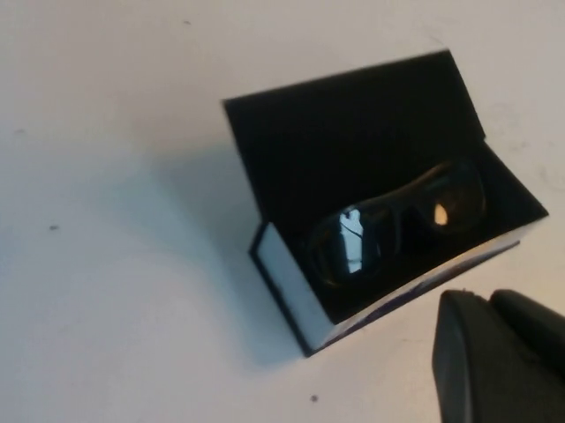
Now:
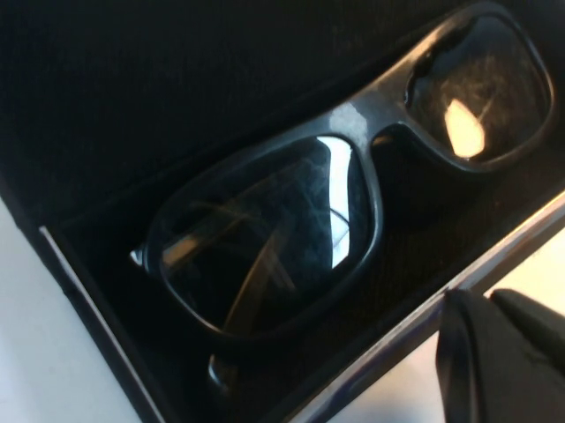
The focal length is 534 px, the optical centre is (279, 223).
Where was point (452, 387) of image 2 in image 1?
on the gripper
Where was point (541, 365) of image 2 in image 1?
on the gripper
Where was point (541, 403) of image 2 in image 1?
on the gripper
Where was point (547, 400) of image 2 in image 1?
on the gripper
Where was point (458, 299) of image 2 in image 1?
on the gripper
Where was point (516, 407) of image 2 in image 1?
on the gripper
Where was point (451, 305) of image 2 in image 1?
on the gripper
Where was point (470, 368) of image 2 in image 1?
on the gripper
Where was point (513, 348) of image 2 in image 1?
on the gripper
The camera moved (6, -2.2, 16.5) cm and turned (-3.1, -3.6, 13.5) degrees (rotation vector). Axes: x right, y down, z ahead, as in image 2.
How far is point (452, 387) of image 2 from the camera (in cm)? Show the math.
Same point in image 1: it moves with the camera, so can't triangulate
Depth ≈ 10.3 cm
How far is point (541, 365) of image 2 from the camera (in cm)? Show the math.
Same point in image 1: it moves with the camera, so can't triangulate
Depth ≈ 8.2 cm
